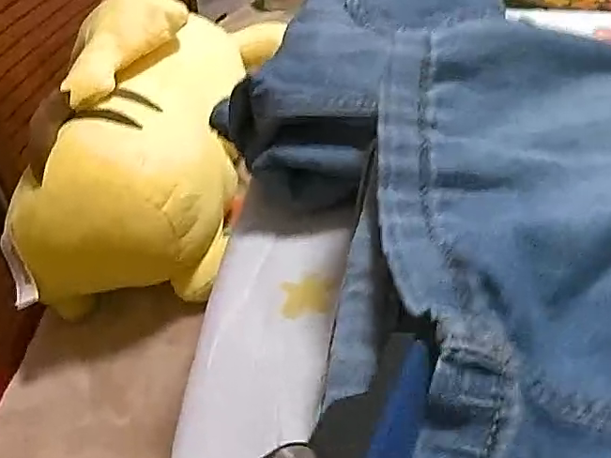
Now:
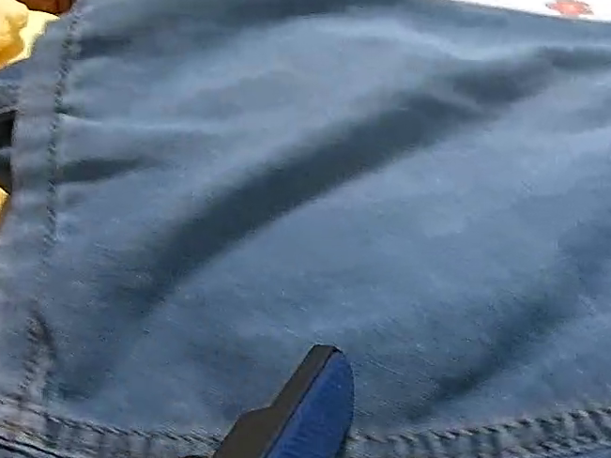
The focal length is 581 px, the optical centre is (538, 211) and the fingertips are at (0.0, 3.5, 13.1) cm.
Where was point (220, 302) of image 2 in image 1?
out of view
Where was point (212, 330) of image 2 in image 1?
out of view
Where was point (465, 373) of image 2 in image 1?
out of view
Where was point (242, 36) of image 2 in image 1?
[564, 82]
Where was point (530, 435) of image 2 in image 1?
out of view
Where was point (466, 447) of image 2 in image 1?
out of view
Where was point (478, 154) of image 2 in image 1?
out of view
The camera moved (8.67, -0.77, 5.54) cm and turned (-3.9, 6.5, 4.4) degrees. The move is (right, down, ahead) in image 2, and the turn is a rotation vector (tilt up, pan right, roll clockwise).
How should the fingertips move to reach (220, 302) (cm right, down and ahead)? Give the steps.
In image 1: out of view, so can't triangulate
Depth by eye ≈ 13.0 cm
Right of the camera ≈ -8.1 cm
Down from the camera ≈ 2.3 cm
Offset = (right, down, depth) − fingertips = (-8.1, 2.3, 13.0) − (0.0, 3.5, 13.1) = (-8.1, -1.2, -0.1) cm
Is that point where the fingertips would close? no
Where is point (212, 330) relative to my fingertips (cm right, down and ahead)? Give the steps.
In image 1: out of view, so can't triangulate
Depth by eye ≈ 12.5 cm
Right of the camera ≈ -8.1 cm
Down from the camera ≈ 3.0 cm
Offset = (right, down, depth) − fingertips = (-8.1, 3.0, 12.5) − (0.0, 3.5, 13.1) = (-8.1, -0.5, -0.6) cm
Is that point where the fingertips would close? no
